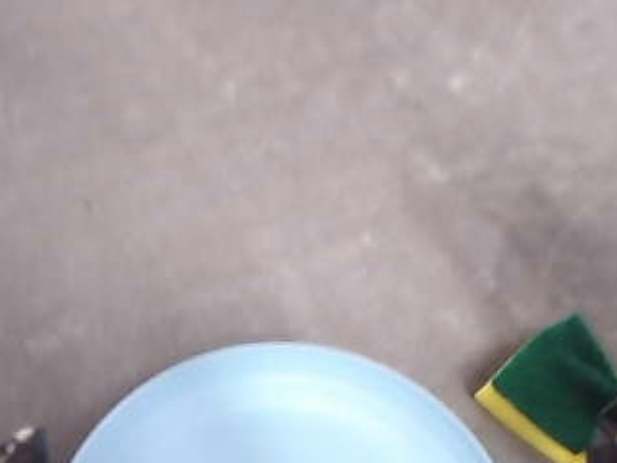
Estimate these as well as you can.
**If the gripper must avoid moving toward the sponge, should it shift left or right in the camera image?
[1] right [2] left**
2

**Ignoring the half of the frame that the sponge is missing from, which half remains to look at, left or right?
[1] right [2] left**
1

